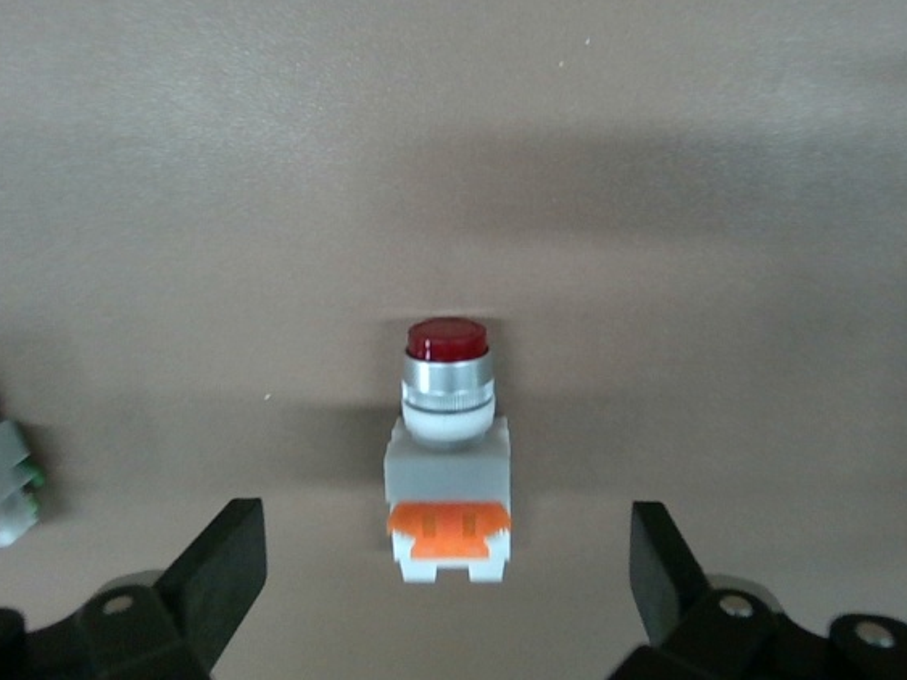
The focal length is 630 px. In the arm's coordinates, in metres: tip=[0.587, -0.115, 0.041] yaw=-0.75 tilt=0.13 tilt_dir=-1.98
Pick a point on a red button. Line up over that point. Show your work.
Red button: pixel (447, 453)
Where the gripper would land: (448, 498)
Error right in the picture ~ 0.000 m
Error up in the picture ~ 0.013 m
Picture right, in the arm's axes = (cos(yaw), sin(yaw)) = (cos(-0.75), sin(-0.75)) = (0.732, -0.682)
Picture up, in the arm's axes = (-sin(yaw), cos(yaw)) = (0.682, 0.732)
Move = error right * picture right + error up * picture up = 0.000 * (0.732, -0.682) + 0.013 * (0.682, 0.732) = (0.009, 0.010) m
Target = tip + move = (0.587, -0.115) + (0.009, 0.010) = (0.596, -0.105) m
Length of the move = sqrt(0.009**2 + 0.010**2) = 0.013 m
Lined up before the move (within 0.02 m)? 0.013 < 0.02, so yes
